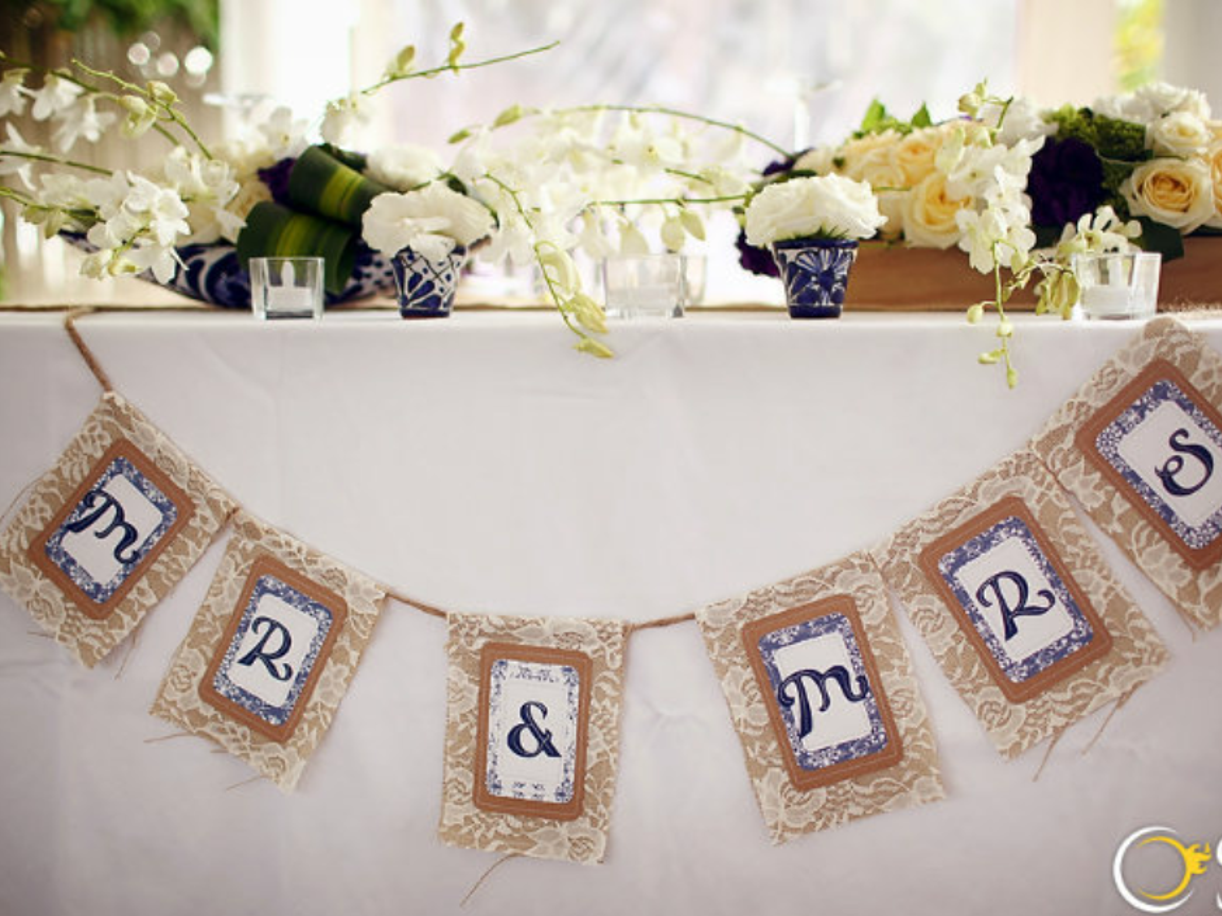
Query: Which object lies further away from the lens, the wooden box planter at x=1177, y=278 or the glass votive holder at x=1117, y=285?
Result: The wooden box planter.
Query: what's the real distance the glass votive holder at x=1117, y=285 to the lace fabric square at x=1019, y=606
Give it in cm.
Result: They're about 25.2 cm apart.
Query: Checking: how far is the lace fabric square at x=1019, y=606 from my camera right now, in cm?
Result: That's 104.6 cm.
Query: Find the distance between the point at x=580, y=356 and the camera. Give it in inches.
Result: Approximately 41.9 in.
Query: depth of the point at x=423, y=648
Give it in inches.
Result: Its depth is about 43.4 in.
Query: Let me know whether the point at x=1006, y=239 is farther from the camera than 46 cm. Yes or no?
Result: Yes.
